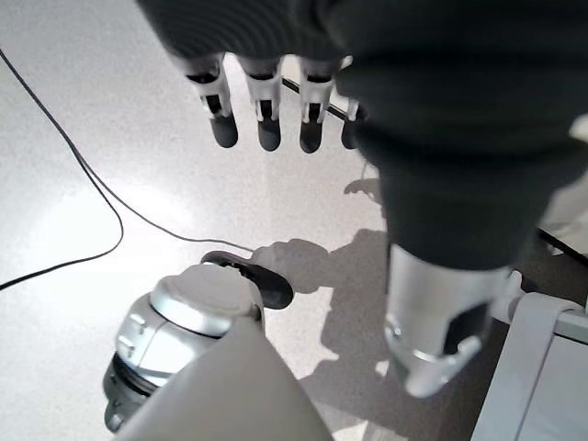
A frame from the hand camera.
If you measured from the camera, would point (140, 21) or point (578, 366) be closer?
Looks like point (578, 366).
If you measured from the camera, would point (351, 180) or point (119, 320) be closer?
Looks like point (119, 320).
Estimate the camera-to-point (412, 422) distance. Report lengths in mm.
I'd say 599 mm.
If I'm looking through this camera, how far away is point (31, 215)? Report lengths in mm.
536 mm or so.
